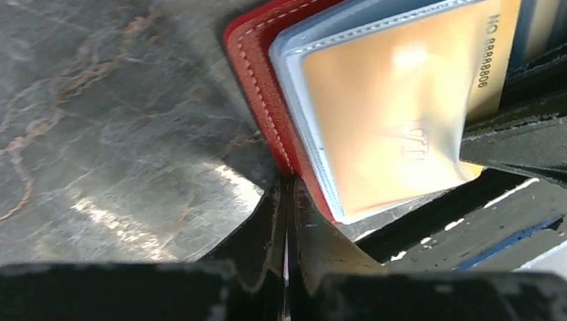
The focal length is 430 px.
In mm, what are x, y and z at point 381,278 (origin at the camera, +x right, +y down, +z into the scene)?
(8, 9, 33)

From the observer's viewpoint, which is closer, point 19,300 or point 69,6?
point 19,300

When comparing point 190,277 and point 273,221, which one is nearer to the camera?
point 190,277

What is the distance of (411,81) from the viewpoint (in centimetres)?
11.3

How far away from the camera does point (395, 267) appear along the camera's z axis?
23.5cm

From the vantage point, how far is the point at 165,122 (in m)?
0.116

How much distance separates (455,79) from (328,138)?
0.039m

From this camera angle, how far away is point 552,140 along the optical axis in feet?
0.368

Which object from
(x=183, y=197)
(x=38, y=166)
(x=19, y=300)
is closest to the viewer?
(x=19, y=300)

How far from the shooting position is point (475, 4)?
9.8 centimetres

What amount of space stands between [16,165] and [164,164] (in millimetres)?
37

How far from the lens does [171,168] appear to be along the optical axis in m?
0.129

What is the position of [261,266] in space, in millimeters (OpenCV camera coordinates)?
(-4, 19, 77)

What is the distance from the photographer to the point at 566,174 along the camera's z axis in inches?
4.89

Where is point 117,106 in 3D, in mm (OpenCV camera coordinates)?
(-42, -14, 108)

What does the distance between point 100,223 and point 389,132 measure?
3.66 inches

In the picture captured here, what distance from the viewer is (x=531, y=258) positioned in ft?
0.988

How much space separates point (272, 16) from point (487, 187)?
0.166m

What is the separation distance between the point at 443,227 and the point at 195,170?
0.148 metres

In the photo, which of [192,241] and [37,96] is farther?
[192,241]

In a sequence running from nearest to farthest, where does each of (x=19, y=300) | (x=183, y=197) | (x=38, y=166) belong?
(x=19, y=300)
(x=38, y=166)
(x=183, y=197)

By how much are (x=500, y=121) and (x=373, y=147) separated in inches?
1.45

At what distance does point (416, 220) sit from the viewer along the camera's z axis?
22.0 cm
